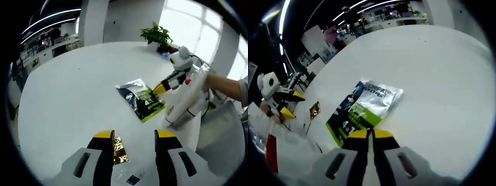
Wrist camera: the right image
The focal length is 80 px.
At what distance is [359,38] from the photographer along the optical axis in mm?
734

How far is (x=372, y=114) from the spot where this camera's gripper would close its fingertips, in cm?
2.2

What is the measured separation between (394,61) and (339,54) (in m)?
0.563

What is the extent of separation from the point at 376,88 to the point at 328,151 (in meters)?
0.174

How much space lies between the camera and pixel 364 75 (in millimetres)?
230

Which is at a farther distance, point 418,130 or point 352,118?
point 352,118

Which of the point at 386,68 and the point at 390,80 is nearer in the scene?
the point at 390,80

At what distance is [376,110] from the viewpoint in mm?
134

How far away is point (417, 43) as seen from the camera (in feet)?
0.780

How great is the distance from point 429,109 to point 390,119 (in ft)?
0.215

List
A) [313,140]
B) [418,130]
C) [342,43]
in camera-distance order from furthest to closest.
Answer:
[342,43] > [313,140] > [418,130]

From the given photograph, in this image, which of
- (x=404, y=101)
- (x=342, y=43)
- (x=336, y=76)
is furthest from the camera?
(x=342, y=43)

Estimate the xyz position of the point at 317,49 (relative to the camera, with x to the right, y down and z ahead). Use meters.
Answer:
(-2.718, -2.179, 3.029)

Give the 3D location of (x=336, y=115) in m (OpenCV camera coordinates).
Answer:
(-0.077, 0.052, 0.165)

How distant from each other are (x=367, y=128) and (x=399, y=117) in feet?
0.177

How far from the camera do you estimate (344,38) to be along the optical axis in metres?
2.263

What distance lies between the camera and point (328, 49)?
3177 millimetres

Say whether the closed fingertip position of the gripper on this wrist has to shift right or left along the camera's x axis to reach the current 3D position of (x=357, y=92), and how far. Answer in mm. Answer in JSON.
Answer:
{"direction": "left", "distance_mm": 43}

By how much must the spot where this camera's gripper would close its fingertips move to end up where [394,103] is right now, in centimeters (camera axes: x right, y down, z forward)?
(2.7, -3.7, 0.7)

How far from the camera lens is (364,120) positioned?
132mm

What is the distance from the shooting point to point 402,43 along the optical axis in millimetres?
283

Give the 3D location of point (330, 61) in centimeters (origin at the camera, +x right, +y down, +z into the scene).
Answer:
(-35.5, -27.0, 59.9)

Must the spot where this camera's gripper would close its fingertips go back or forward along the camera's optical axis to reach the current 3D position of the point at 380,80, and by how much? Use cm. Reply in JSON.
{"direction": "forward", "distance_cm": 6.0}

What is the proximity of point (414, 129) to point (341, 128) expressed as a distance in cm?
12.9

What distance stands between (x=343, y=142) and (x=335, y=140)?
0.024 m

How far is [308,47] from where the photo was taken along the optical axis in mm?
2688

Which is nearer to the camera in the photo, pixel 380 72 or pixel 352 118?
pixel 352 118
